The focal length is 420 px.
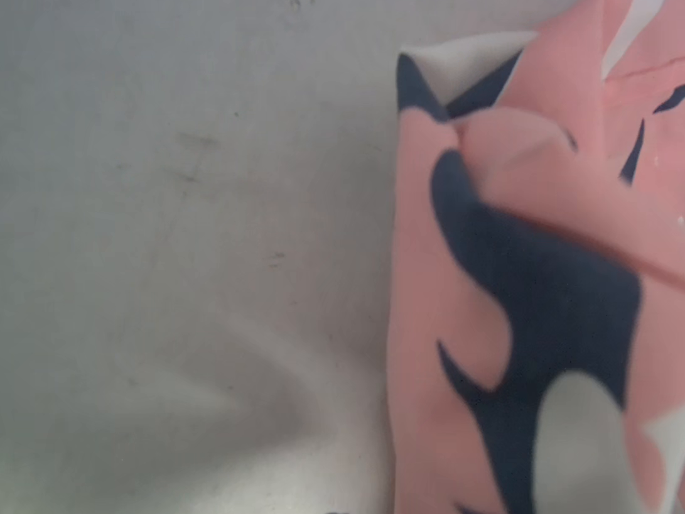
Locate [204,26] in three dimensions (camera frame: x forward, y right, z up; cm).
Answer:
(9.4, -2.6, 4.3)

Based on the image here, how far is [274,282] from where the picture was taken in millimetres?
106

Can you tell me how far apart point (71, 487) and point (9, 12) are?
8.2cm

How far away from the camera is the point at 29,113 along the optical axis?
0.09m

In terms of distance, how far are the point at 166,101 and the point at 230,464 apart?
0.08 meters

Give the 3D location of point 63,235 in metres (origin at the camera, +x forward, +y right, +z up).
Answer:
(0.090, -0.050, 0.003)

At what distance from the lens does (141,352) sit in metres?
0.10

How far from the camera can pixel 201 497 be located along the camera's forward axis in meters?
0.11

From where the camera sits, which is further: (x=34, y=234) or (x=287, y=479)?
(x=287, y=479)

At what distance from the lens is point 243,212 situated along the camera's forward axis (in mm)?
101

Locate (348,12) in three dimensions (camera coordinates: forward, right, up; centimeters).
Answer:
(10.4, 0.2, 5.3)

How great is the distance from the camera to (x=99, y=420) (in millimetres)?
96

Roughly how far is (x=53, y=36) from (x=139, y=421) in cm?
7.0

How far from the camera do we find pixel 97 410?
96 mm

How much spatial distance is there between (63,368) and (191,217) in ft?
0.12

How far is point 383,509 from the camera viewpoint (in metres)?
0.13

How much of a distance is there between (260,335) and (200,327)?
0.01 m

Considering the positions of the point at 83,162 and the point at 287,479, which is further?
the point at 287,479

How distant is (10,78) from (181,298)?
0.04 metres

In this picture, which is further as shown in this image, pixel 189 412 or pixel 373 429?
pixel 373 429

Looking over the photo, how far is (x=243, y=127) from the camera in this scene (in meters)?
0.10
